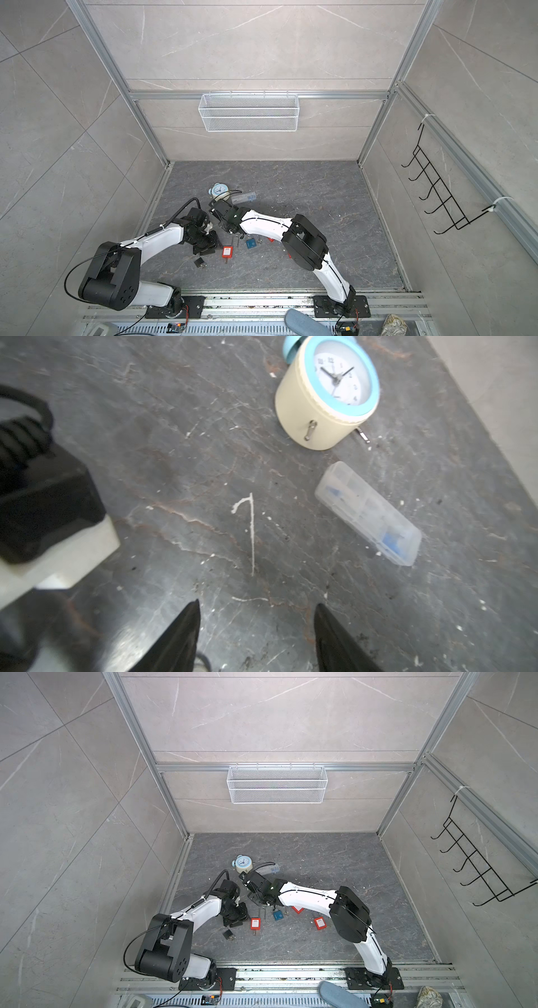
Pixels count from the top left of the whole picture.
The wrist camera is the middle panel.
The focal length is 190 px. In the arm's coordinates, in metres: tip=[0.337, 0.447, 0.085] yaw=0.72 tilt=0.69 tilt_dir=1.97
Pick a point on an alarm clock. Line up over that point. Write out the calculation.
Alarm clock: at (320, 409)
Where the gripper would land: (233, 581)
Error right in the picture ≈ 0.059 m
Error up in the picture ≈ 0.129 m
Picture right, in the arm's axes = (cos(yaw), sin(yaw)) = (cos(0.72), sin(0.72)) = (0.752, 0.659)
Picture up, in the arm's axes = (-sin(yaw), cos(yaw)) = (-0.659, 0.752)
Move = error right × picture right + error up × picture up = 0.059 × (0.752, 0.659) + 0.129 × (-0.659, 0.752) = (-0.041, 0.136) m
Target = tip + move = (0.337, 0.447) + (-0.041, 0.136) = (0.296, 0.583) m
Distance to move = √((-0.041)² + 0.136²) = 0.142 m
Lined up already (within 0.02 m)? 0.142 ≥ 0.02, so no
